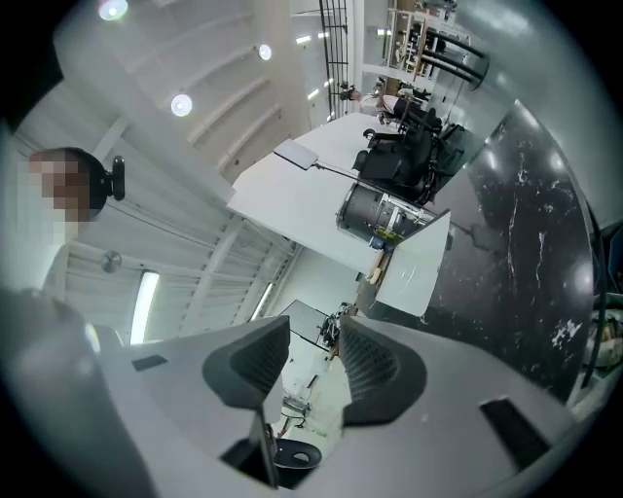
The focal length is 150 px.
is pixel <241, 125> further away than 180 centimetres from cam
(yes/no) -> yes
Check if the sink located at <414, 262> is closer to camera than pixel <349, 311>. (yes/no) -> yes
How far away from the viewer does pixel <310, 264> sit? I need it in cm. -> 519.9
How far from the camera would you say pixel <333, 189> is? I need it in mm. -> 2003
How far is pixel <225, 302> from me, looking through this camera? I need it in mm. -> 2965
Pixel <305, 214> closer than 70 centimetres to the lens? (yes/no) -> no
